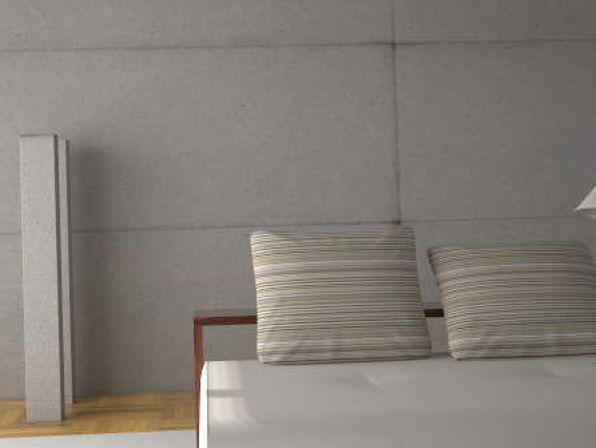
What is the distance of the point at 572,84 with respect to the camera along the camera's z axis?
8.16 metres

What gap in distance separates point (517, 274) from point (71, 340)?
3.29 metres

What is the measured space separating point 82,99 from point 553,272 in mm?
3710

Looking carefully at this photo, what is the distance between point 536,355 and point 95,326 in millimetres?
3576

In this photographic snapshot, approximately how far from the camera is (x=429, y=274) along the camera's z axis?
8.10 meters

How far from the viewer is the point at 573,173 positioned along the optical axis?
8.16 m

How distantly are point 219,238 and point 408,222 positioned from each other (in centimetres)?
129

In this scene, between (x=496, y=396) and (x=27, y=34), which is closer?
(x=496, y=396)

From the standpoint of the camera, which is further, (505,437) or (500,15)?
(500,15)

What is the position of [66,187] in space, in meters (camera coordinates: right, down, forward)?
(-1.48, -0.23, 7.54)

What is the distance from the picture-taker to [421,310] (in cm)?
546

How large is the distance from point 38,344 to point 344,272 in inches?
92.4

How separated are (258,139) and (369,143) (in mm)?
757

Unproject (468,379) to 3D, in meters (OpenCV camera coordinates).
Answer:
(0.68, 0.62, 4.75)

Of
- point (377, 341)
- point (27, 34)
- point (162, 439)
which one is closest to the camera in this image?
point (377, 341)

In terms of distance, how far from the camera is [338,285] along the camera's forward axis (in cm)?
541

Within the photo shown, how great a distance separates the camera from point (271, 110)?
7992 millimetres

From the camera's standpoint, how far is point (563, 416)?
411 cm

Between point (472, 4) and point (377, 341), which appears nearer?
point (377, 341)

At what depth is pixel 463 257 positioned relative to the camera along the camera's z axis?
5.60 metres

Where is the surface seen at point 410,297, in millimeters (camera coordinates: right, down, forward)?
(520, 337, 5453)

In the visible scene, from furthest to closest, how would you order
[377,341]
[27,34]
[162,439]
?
[27,34] → [162,439] → [377,341]

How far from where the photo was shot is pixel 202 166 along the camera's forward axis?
796 cm
